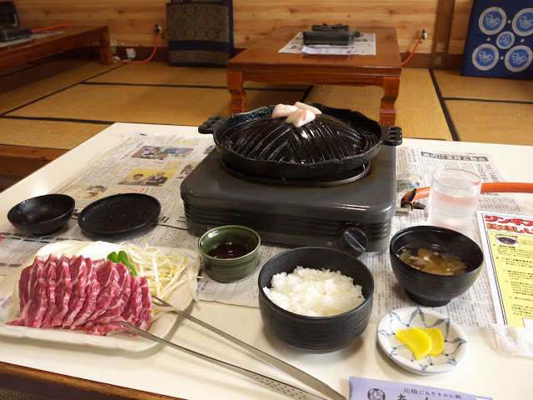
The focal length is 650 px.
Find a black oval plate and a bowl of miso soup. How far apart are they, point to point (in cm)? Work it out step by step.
Black oval plate: at (119, 214), depth ≈ 99.5 cm
Bowl of miso soup: at (434, 263), depth ≈ 83.0 cm
Offset in the image plane ≈ 44.5 cm
Depth offset = 99.5 - 83.0 = 16.5 cm
Straight-line distance = sqrt(offset in the image plane^2 + depth offset^2) = sqrt(44.5^2 + 16.5^2) = 47.5 cm
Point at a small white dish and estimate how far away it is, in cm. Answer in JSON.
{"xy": [421, 321], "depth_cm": 76.4}
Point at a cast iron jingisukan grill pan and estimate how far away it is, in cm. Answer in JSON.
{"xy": [298, 143], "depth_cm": 91.7}
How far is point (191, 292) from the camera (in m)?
0.808
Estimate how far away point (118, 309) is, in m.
0.758
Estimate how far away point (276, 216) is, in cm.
88.5
